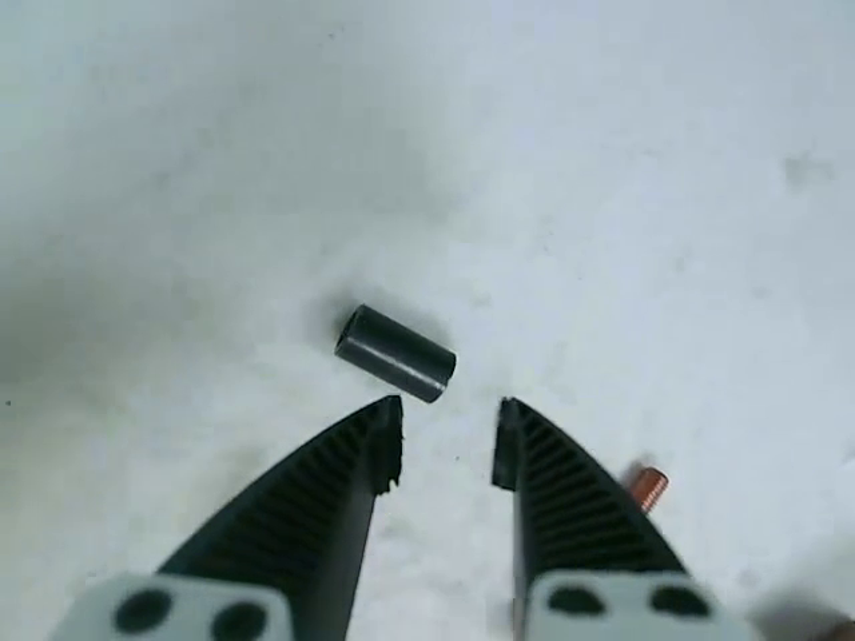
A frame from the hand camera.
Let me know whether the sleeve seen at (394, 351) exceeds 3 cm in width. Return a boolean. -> False
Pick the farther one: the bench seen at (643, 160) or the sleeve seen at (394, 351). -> The bench is deeper.
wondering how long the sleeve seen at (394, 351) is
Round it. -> Looks like 3 cm.
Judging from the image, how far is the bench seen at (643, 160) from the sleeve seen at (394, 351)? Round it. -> Straight line: 12 cm.
